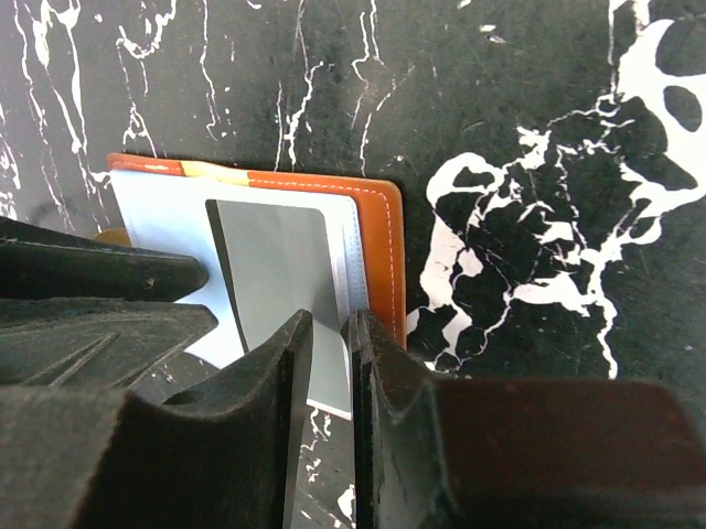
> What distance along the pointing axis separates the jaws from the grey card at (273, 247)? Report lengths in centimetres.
2.8
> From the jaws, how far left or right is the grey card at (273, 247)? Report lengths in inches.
0.9 to the left
